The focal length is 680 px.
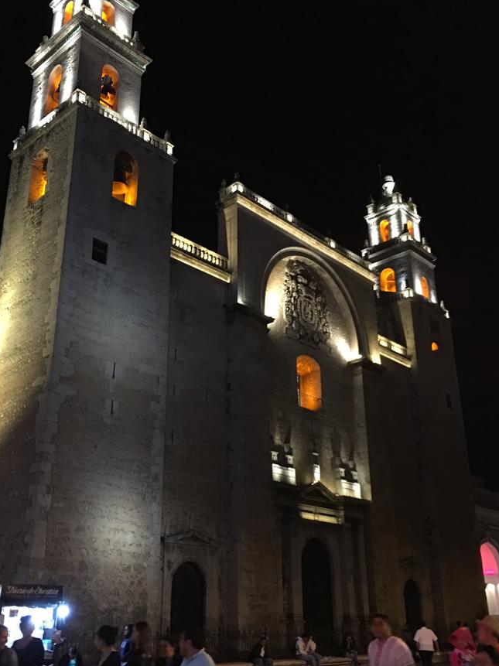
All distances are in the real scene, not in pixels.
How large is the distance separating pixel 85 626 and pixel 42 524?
277 centimetres

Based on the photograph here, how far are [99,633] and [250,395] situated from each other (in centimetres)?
1748

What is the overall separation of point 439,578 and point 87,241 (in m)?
20.9

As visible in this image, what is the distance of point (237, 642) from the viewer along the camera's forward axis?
20.0m

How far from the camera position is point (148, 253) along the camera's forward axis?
21.9 m

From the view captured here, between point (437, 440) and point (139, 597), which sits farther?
point (437, 440)

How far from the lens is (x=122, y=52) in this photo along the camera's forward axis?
24.7m

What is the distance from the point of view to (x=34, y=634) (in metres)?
14.2

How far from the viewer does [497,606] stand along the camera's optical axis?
41405mm

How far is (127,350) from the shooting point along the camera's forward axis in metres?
20.0

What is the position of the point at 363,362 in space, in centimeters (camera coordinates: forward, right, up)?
(2933, 492, -126)

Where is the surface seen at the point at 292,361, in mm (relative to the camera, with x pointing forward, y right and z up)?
(26789, 1671, -1127)

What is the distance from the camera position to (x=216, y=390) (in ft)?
75.4

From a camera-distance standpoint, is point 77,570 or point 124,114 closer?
point 77,570

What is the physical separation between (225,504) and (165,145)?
12.7 m

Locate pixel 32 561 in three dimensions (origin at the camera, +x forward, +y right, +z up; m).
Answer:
(16.00, -5.14, -5.44)

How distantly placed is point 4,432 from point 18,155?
10391 millimetres

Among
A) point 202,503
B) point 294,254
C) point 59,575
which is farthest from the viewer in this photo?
point 294,254

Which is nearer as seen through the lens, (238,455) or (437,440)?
(238,455)

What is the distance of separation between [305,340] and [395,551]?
30.3 ft

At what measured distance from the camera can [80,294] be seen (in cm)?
1943

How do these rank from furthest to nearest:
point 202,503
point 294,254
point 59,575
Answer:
1. point 294,254
2. point 202,503
3. point 59,575

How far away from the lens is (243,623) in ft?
67.0
